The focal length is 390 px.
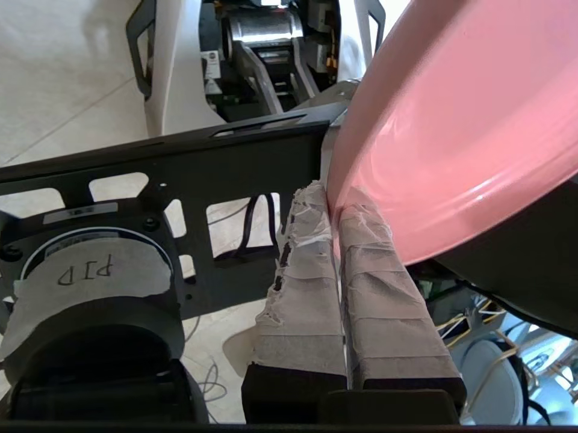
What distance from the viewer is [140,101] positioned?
105.2cm

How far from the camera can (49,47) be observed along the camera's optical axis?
924 mm

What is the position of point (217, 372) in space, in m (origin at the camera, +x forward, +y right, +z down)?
(1.746, -0.317, 0.699)

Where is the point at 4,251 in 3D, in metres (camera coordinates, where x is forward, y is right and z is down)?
(0.219, -0.158, 0.020)

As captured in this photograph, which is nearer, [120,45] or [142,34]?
[142,34]

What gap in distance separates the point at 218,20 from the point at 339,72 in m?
0.293

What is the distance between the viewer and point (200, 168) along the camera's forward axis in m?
0.247

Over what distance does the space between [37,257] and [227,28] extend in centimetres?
76.5

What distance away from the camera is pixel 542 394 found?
1.814 meters

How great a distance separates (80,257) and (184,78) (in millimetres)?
711

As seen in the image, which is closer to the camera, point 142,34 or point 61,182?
point 61,182

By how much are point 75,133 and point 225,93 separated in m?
0.436

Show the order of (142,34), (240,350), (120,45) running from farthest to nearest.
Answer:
(240,350) → (120,45) → (142,34)

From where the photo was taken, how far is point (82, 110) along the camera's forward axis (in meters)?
1.020

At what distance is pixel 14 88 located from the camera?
947 millimetres

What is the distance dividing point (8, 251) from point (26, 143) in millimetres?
980

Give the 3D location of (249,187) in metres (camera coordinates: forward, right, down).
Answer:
(0.265, -0.026, -0.019)

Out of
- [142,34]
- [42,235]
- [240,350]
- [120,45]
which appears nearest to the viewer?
[42,235]

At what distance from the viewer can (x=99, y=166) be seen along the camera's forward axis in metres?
0.229

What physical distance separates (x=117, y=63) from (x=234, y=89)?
30.9cm

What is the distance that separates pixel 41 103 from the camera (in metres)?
0.983

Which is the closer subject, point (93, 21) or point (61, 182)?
point (61, 182)

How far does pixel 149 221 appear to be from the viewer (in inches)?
9.40
